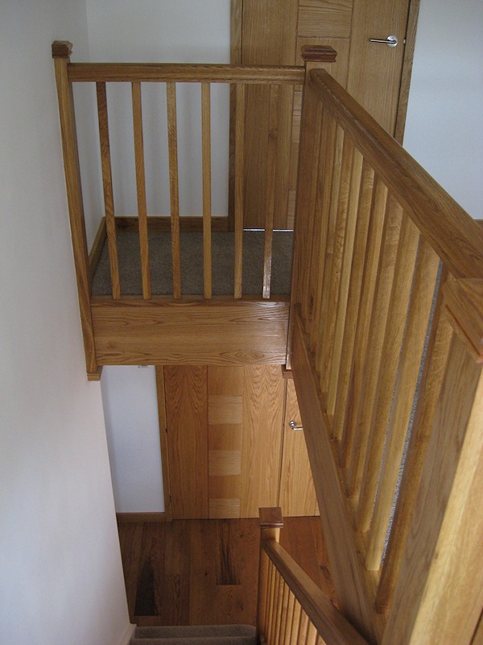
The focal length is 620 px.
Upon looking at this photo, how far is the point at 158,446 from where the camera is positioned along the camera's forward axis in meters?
4.29

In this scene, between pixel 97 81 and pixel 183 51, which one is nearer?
pixel 97 81

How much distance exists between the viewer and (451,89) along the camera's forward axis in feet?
10.9

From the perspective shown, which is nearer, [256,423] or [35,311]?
[35,311]

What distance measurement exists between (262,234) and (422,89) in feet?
3.76

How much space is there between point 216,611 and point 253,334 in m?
2.16

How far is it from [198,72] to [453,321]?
5.76 ft

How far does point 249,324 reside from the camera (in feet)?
8.81

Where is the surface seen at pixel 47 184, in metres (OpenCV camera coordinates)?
(-0.66, -0.47, 2.11)

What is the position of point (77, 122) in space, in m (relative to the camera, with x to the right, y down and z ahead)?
(-0.71, -0.86, 2.69)

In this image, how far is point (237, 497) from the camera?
14.9ft

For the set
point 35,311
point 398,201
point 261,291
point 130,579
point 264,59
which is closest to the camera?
point 398,201

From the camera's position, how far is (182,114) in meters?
3.29

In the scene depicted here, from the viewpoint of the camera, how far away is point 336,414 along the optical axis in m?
1.71

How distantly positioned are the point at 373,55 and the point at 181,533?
3347 millimetres

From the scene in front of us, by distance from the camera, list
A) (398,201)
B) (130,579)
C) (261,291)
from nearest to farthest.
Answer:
1. (398,201)
2. (261,291)
3. (130,579)

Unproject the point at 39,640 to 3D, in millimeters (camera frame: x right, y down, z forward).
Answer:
(-627, 987, 1938)

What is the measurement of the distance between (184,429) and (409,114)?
2417mm

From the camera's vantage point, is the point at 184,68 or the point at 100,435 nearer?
the point at 184,68

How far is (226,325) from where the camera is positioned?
8.80 feet

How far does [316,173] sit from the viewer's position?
82.7 inches

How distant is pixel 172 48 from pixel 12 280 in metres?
1.94

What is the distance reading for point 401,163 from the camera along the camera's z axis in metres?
1.15
